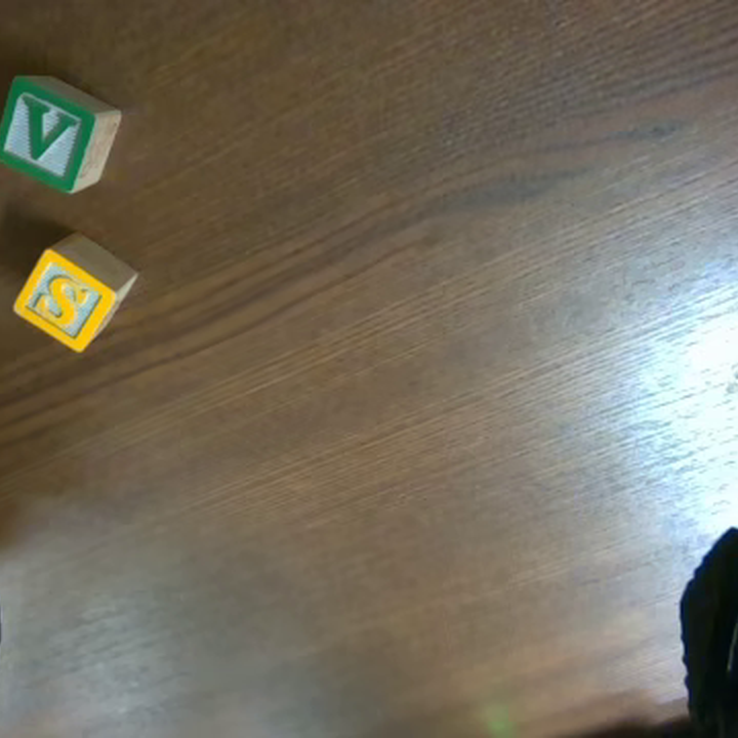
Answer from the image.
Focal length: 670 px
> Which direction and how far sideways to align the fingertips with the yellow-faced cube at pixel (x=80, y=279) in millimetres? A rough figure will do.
Left by 85 millimetres.
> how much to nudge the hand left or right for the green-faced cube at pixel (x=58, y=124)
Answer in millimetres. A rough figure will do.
Left by 85 millimetres.
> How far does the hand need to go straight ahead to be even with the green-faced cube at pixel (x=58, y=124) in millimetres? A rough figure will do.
167 millimetres.
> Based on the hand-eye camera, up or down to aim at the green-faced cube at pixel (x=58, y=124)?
Up.
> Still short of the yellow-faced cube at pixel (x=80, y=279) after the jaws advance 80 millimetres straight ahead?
Yes.
